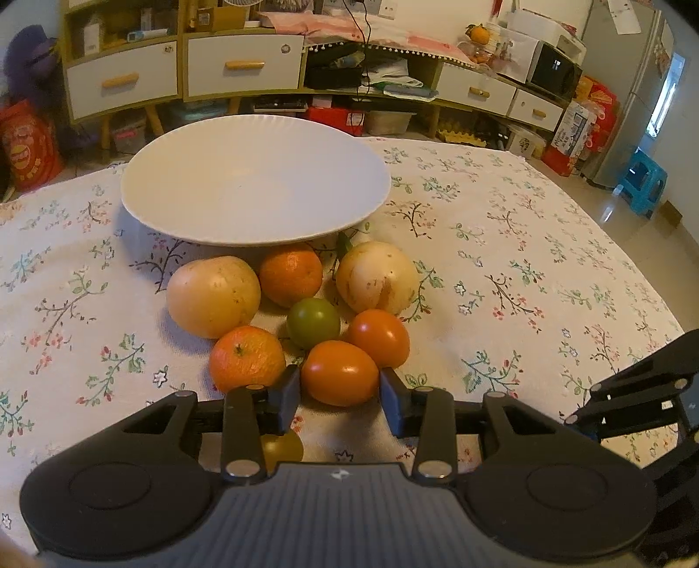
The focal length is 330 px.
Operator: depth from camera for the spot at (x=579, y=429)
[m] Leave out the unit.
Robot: 0.113
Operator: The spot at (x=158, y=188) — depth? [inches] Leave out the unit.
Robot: 8.2
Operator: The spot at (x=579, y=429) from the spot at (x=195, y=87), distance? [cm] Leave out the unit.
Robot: 110.6
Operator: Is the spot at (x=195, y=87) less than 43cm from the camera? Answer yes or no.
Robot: No.
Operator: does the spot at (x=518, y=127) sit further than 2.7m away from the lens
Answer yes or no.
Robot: No.
